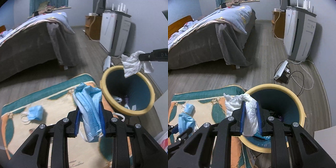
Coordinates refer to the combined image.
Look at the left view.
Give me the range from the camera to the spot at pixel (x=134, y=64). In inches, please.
6.3
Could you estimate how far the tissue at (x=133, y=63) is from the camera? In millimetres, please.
163
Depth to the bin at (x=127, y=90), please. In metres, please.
0.439
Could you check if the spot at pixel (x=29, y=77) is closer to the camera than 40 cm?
Nope.
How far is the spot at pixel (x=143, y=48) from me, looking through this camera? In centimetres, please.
61.0
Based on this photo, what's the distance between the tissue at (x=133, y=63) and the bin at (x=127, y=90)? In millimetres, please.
329
